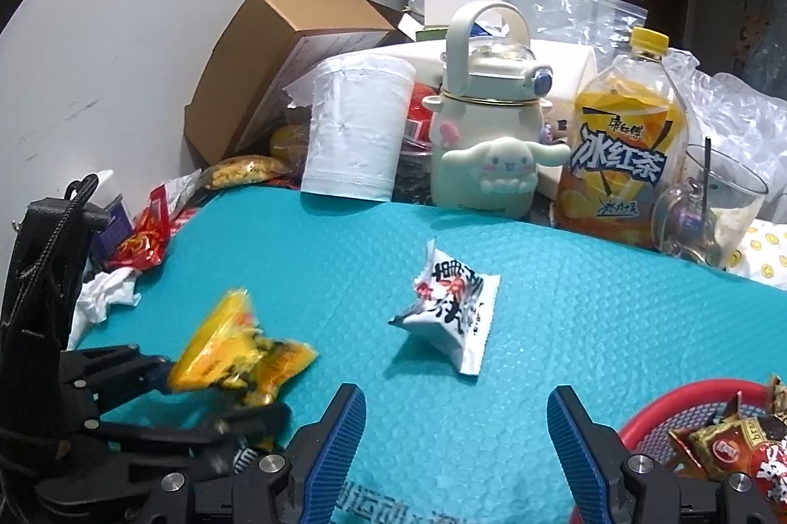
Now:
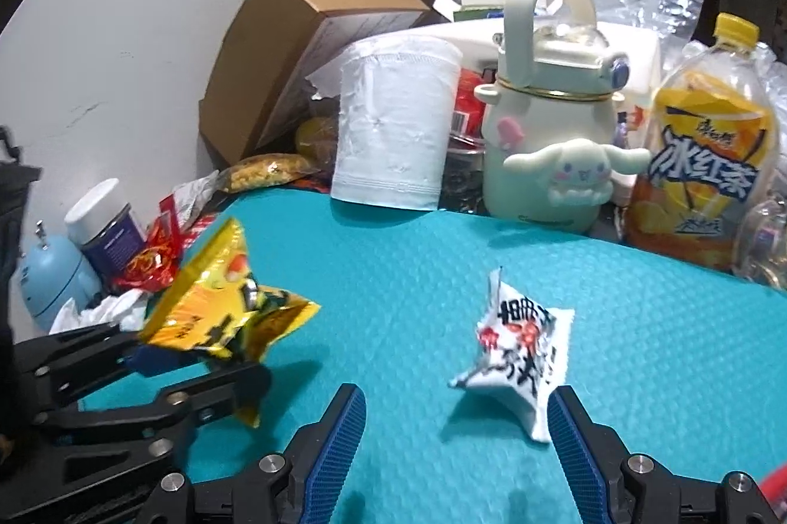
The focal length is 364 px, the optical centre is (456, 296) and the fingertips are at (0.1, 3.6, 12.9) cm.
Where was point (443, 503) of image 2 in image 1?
[386, 426]
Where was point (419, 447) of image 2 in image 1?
[366, 382]
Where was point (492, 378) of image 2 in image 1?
[424, 316]
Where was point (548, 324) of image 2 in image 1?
[474, 282]
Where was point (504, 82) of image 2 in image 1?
[446, 93]
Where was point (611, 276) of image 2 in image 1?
[534, 249]
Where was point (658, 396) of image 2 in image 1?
[576, 344]
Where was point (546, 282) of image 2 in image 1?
[477, 255]
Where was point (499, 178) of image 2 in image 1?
[440, 172]
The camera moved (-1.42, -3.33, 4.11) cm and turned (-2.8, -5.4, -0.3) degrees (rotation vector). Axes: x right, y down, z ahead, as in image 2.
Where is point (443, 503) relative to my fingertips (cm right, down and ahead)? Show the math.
Match in image 1: (386, 426)
Lens distortion: too large to triangulate
Estimated depth ≈ 14.5 cm
Right of the camera ≈ -0.6 cm
Down from the camera ≈ 9.3 cm
From the fingertips = (right, down, depth) - fingertips = (-0.6, 9.3, 14.5) - (0.1, 3.6, 12.9) = (-0.7, 5.7, 1.6) cm
Between the fingers? no
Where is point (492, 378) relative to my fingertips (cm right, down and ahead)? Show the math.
Match in image 1: (424, 316)
Lens distortion: small
Without the rotation = (424, 316) rotated by (2.8, 5.4, 0.3) degrees = (458, 298)
Shift in y = 298 - 378 = -80 px
Pixels from centre = 298 - 296 = 2 px
Depth = (focal length * move down - pixels from centre * move ahead) / shift = (364 * (-3.33) - 2 * 4.11) / (-80) = (-1212.12 - 8.22) / (-80) = -1220.34 / (-80) = 15.3 cm
Right of the camera = (x - centre x) * depth / focal length = (492 - 456) * 15.3 / 364 = 1.5 cm
Down from the camera = (y - centre y) * depth / focal length = (378 - 296) * 15.3 / 364 = 3.4 cm
From the fingertips = (right, down, depth) - fingertips = (1.5, 3.4, 15.3) - (0.1, 3.6, 12.9) = (1.4, -0.2, 2.4) cm
Between the fingers? no
